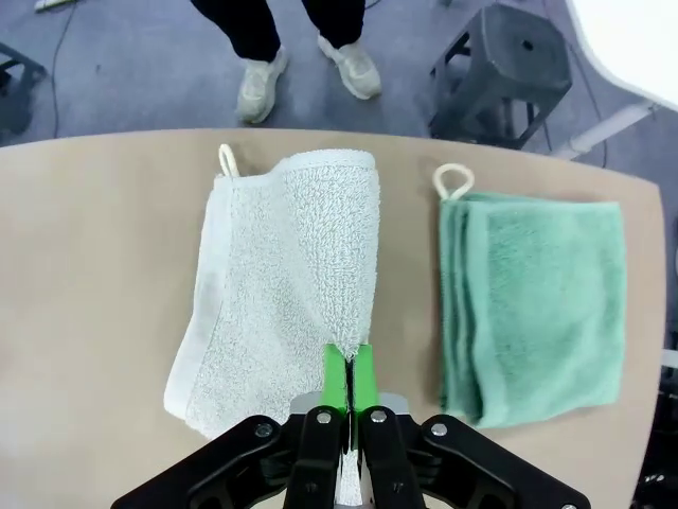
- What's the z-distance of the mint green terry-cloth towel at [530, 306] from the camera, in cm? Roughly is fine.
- 27 centimeters
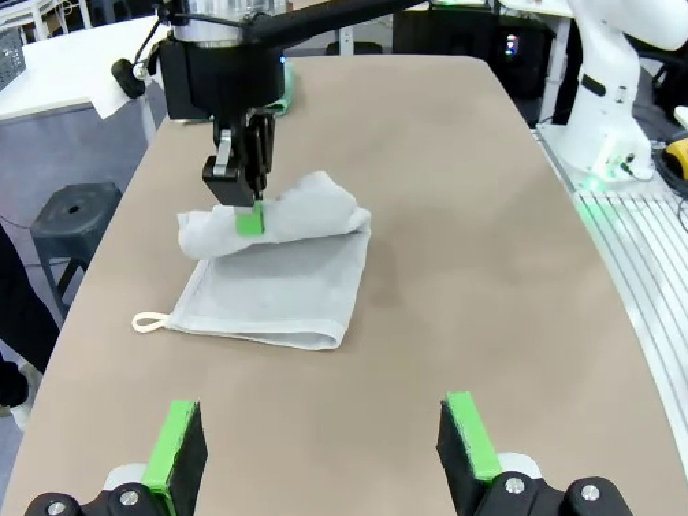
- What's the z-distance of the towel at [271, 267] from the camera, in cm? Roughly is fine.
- 52 centimeters
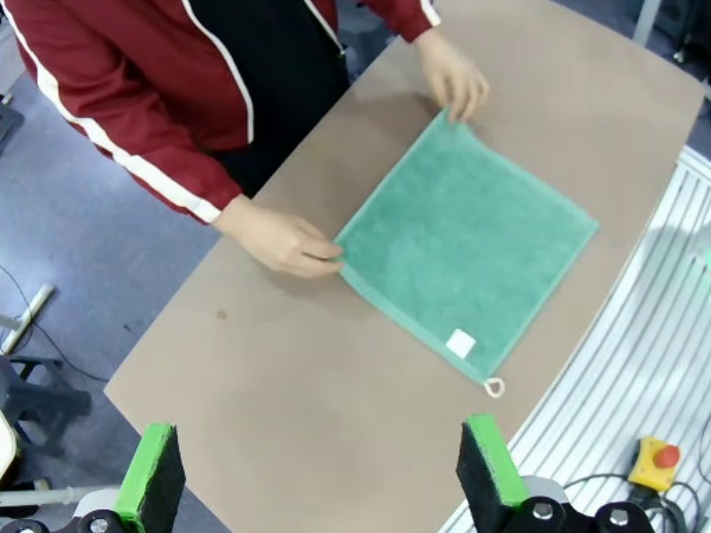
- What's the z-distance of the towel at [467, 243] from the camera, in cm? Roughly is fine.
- 77 centimeters
